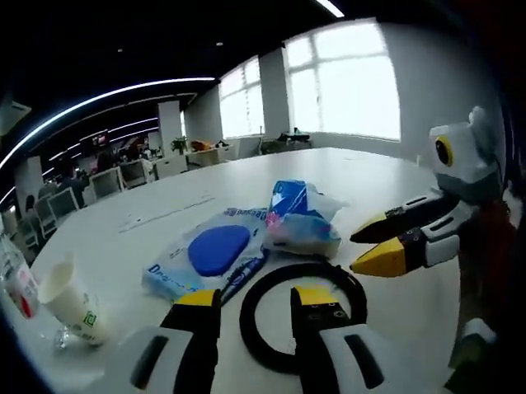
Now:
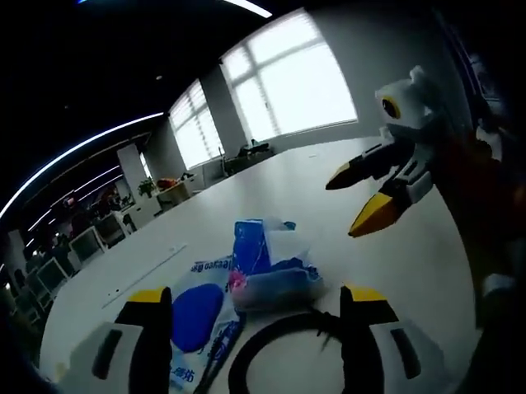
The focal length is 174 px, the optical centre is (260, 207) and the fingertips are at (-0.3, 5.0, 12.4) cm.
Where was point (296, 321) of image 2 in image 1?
[311, 268]
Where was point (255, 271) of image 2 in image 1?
[294, 214]
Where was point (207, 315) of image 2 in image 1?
[231, 249]
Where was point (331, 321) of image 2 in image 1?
[341, 275]
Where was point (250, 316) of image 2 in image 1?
[274, 254]
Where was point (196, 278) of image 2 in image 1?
[227, 219]
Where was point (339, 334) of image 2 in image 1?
[344, 289]
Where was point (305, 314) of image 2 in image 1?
[319, 264]
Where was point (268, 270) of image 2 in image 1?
[304, 213]
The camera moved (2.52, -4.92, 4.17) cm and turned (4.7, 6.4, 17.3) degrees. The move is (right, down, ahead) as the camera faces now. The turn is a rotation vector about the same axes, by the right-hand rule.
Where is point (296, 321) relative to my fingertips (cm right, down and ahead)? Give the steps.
In image 1: (311, 268)
Lens distortion: too large to triangulate
Depth: about 15.9 cm
Right of the camera: about 3.9 cm
Down from the camera: about 12.5 cm
Offset = (right, down, depth) - fingertips = (3.9, 12.5, 15.9) - (-0.3, 5.0, 12.4) = (4.2, 7.5, 3.5) cm
Is that point where the fingertips would close? no
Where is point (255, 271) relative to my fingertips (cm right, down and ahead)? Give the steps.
In image 1: (294, 214)
Lens distortion: small
Without the rotation = (294, 214) rotated by (-4.7, -6.4, -17.3) degrees = (277, 220)
Shift in y = 220 - 271 = -51 px
Pixels from centre = 220 - 207 = 13 px
Depth = (focal length * move down - pixels from centre * move ahead) / shift = (174 * (-4.92) - 13 * 4.17) / (-51) = (-856.08 - 54.21) / (-51) = -910.29 / (-51) = 17.8 cm
Right of the camera: about -0.6 cm
Down from the camera: about 6.9 cm
Offset = (right, down, depth) - fingertips = (-0.6, 6.9, 17.8) - (-0.3, 5.0, 12.4) = (-0.3, 1.9, 5.4) cm
Is that point where the fingertips would close? no
